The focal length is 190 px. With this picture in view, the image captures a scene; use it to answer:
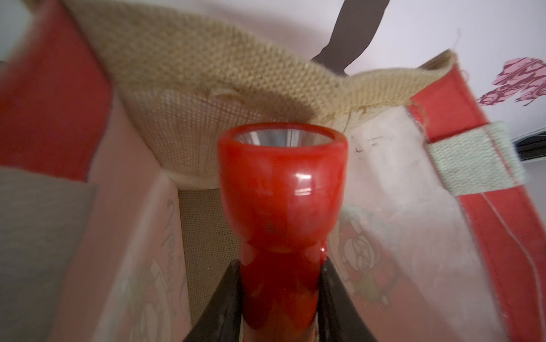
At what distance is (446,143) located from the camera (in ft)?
0.409

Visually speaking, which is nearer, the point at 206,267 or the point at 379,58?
the point at 206,267

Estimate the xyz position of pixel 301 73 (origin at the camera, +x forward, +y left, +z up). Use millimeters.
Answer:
(60, -8, 27)

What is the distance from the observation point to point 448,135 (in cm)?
12.3

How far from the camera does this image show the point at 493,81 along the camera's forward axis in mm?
308

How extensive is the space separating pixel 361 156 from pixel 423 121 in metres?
0.057

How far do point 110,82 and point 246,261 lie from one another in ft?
0.226

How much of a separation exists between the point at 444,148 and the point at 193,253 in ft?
0.833

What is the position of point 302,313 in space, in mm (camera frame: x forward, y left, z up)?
(74, -10, -54)

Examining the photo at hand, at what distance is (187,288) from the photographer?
209mm

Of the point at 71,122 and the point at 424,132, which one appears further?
the point at 424,132

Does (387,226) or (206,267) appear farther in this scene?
(206,267)

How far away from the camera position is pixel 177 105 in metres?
0.069

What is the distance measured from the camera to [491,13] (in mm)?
206

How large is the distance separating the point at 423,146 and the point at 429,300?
0.115 metres

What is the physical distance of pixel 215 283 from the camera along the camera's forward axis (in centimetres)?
22.6

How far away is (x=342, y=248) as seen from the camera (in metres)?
0.223
